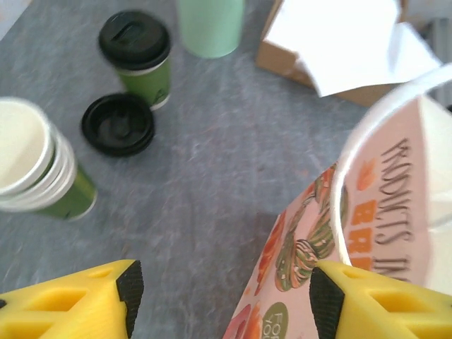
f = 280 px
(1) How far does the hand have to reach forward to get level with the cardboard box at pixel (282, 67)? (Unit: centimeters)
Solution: 41.3 centimeters
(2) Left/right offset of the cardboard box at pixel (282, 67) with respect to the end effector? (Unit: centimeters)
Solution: 9.1 centimeters right
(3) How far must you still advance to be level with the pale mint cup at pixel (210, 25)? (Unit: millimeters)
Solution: 403 millimeters
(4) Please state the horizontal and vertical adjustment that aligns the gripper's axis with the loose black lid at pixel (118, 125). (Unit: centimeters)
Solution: 14.7 centimeters left, 3.7 centimeters down
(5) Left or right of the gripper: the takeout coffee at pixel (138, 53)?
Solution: Left
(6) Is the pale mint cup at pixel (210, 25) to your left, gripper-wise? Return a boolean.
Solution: True
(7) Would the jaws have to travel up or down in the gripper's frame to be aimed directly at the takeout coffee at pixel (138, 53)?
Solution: Up
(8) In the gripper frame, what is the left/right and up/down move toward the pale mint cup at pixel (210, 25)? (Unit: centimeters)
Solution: 2.5 centimeters left, 8.8 centimeters up
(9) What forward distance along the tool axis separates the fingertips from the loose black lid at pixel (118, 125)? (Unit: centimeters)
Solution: 29.3 centimeters
